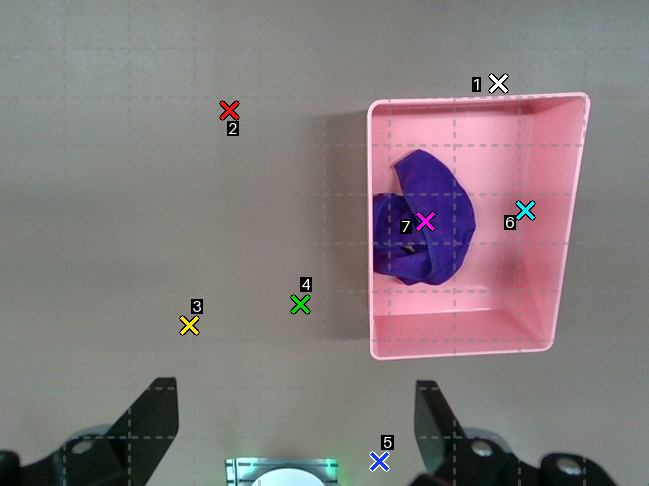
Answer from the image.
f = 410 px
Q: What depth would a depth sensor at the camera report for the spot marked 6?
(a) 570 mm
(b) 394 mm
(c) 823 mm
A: (a)
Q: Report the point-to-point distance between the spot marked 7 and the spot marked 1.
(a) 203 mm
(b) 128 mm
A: (a)
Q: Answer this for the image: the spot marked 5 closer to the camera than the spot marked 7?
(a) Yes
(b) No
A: (b)
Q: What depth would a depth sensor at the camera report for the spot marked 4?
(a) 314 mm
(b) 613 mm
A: (b)
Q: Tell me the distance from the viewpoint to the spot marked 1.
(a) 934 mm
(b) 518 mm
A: (b)
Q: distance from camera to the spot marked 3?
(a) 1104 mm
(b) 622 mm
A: (b)
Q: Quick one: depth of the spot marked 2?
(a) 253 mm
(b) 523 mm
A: (b)
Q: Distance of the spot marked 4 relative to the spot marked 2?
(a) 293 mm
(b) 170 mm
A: (a)
